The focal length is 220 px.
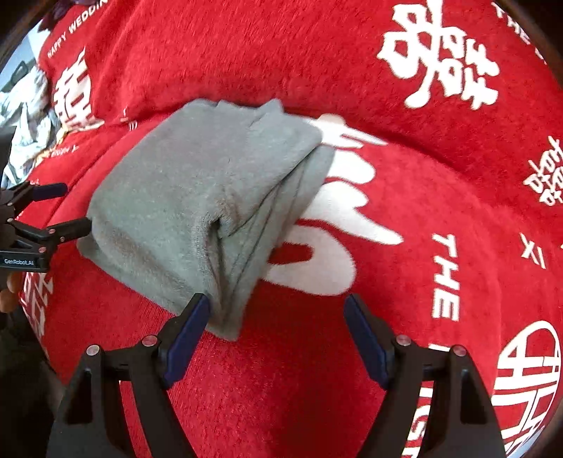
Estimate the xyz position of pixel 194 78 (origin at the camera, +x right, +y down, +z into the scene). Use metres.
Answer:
(-0.130, -0.252, 0.251)

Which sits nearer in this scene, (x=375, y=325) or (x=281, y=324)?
(x=375, y=325)

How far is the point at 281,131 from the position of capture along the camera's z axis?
0.231m

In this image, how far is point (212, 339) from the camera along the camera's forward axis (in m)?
0.145

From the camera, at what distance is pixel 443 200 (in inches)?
8.42

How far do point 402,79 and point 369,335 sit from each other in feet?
0.916

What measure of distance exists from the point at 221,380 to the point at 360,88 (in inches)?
13.25

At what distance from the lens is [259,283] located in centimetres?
16.6

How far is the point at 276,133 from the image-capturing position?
229 millimetres

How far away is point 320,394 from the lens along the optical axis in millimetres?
123

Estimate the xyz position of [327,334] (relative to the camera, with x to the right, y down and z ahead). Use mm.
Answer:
(37, 70, 146)

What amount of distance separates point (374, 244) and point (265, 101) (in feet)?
0.802

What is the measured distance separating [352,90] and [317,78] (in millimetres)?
48

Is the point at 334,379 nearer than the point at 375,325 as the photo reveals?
No

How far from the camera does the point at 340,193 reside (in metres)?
0.215

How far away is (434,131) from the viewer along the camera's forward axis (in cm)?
21.6

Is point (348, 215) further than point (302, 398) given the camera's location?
Yes

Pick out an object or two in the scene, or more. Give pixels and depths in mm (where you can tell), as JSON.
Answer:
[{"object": "red blanket", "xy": [440, 197], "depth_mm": 216}, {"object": "grey garment", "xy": [208, 197]}]
